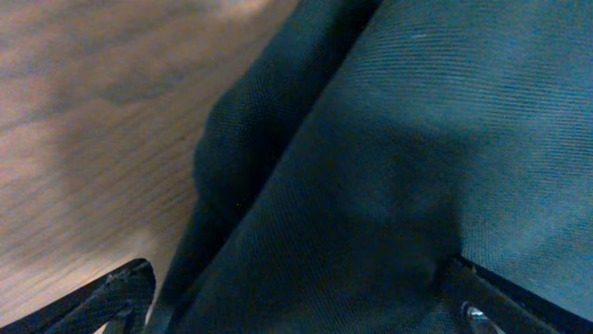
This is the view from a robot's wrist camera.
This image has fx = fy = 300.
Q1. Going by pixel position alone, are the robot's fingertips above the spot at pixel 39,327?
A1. yes

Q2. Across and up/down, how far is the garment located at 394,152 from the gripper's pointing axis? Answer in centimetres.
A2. 3 centimetres right, 4 centimetres up

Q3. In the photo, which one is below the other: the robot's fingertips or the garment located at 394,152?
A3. the robot's fingertips

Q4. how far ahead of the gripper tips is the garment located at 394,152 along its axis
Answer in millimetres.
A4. 10 millimetres

